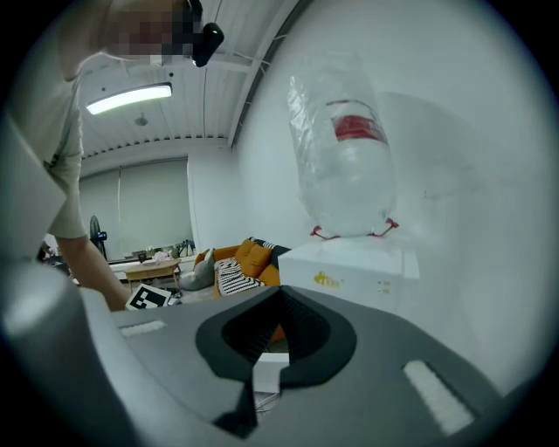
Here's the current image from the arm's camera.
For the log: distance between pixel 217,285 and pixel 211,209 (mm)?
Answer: 1862mm.
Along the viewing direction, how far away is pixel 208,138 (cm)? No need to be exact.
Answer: 241cm.
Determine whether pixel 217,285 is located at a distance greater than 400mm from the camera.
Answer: Yes.
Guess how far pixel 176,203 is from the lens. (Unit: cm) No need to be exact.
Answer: 241cm.
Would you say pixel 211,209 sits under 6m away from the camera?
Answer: Yes.
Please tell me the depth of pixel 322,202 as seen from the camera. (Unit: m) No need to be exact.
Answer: 0.28m.
